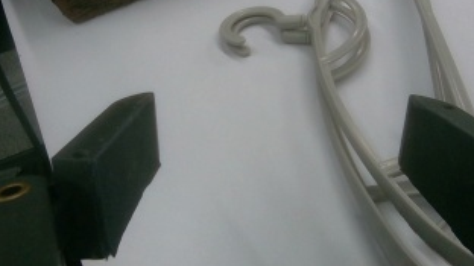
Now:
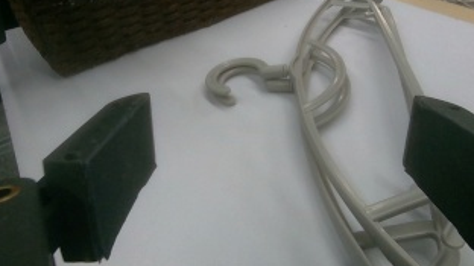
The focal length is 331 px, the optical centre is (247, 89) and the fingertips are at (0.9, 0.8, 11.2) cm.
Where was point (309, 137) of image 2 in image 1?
[326, 91]
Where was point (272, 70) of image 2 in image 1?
[289, 20]
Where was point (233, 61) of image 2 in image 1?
[248, 10]
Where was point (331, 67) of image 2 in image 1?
[351, 19]
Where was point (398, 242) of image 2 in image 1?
[411, 197]
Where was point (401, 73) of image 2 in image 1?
[426, 27]
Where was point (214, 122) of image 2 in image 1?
[229, 73]
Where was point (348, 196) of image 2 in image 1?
[363, 152]
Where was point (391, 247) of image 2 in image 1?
[403, 201]
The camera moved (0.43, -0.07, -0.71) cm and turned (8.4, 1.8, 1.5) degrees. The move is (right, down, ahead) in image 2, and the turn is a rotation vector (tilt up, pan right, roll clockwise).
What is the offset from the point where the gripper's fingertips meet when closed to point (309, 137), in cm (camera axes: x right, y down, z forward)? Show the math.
Match in image 1: (326, 91)
Lens distortion: small
Without the rotation = (326, 91) rotated by (-8.4, -1.8, -1.5) degrees = (317, 138)
Shift in x = 317 − 309 = 8 px, too small to triangulate
Estimated depth ≈ 25.4 cm
Right of the camera = (x − centre x) × depth ÷ focal length = (309 − 247) × 25.4 ÷ 331 = 4.8 cm
Down from the camera = (y − centre y) × depth ÷ focal length = (137 − 89) × 25.4 ÷ 331 = 3.7 cm
From the fingertips = (right, down, depth) − fingertips = (4.8, 3.7, 25.4) − (0.9, 0.8, 11.2) = (3.9, 2.9, 14.2) cm
If I closed now, would that point be between the fingertips? no
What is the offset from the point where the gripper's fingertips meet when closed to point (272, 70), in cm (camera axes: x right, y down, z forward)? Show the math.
Match in image 1: (289, 20)
Lens distortion: small
Without the rotation = (289, 20) rotated by (-8.4, -1.8, -1.5) degrees = (277, 69)
Shift in x = 277 − 272 = 5 px, too small to triangulate
Estimated depth ≈ 31.7 cm
Right of the camera = (x − centre x) × depth ÷ focal length = (272 − 247) × 31.7 ÷ 331 = 2.4 cm
Down from the camera = (y − centre y) × depth ÷ focal length = (70 − 89) × 31.7 ÷ 331 = -1.8 cm
From the fingertips = (right, down, depth) − fingertips = (2.4, -1.8, 31.7) − (0.9, 0.8, 11.2) = (1.5, -2.6, 20.5) cm
If I closed now, would that point be between the fingertips? no
